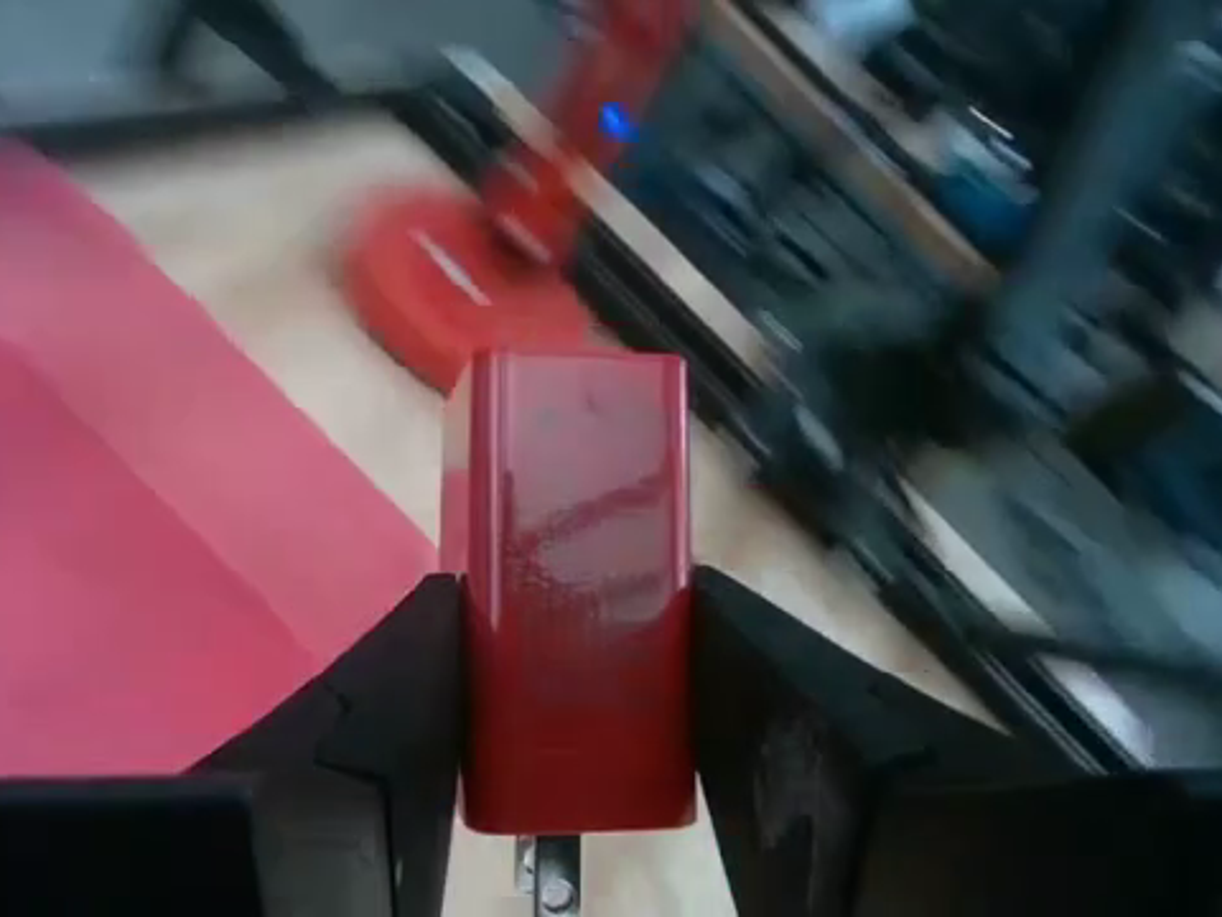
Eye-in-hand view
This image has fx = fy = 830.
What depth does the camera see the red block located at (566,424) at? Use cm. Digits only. 9.8
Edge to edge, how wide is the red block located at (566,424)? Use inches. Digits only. 1.0
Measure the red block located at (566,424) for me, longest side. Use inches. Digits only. 2.1
